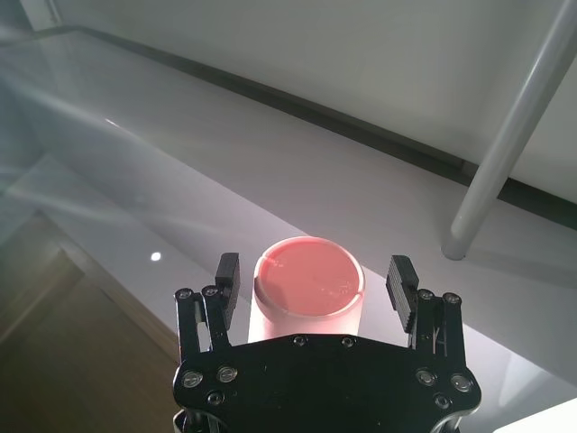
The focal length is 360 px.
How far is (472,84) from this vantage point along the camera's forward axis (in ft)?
2.305

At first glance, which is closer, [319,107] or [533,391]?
[533,391]

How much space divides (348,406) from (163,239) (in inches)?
58.33

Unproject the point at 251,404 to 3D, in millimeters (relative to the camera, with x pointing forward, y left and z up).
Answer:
(97, 11, -50)

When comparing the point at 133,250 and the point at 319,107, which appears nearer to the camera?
the point at 319,107

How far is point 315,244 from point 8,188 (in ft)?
7.316

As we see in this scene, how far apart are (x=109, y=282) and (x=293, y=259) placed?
4.749ft

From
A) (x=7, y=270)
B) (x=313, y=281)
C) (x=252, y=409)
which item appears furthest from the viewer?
(x=7, y=270)

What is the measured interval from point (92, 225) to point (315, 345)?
175.0 centimetres

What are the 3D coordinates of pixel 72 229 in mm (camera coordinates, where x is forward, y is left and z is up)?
(1622, 1003, -42)

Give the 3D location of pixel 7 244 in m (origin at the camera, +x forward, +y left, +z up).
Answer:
(1.615, 1.299, -0.112)

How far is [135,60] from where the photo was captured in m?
1.445

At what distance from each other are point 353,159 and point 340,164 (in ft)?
0.148

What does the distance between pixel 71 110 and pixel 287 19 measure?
84.4 centimetres

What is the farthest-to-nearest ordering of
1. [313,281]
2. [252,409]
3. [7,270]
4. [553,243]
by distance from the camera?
[7,270] → [553,243] → [313,281] → [252,409]

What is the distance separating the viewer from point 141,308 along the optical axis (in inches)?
51.32

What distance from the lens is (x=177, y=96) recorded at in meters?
1.218

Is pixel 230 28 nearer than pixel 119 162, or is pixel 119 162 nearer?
pixel 230 28

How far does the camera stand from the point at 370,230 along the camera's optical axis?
76.1 centimetres

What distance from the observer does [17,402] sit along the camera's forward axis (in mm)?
1168

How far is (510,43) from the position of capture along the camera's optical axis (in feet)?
2.050

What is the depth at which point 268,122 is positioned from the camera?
108.5 cm

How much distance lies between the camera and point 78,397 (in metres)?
1.171
